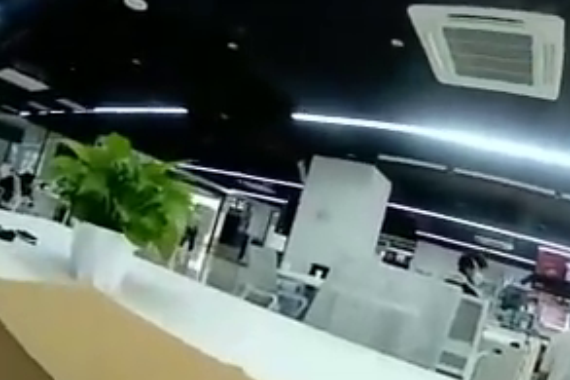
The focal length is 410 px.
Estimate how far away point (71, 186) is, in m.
0.85
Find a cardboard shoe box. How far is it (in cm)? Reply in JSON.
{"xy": [57, 359], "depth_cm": 21.7}
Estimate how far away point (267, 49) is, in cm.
333.0
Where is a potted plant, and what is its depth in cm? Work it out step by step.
Location: (125, 199)
Edges: (75, 218), (189, 192)
Size in pixels = sqrt((189 - 75)^2 + (218 - 192)^2) = 117 px
Real size ≈ 26.2 cm
Depth = focal length * real size / size in pixels = 410 * 26.2 / 117 = 91.8 cm
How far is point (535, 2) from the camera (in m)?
1.58
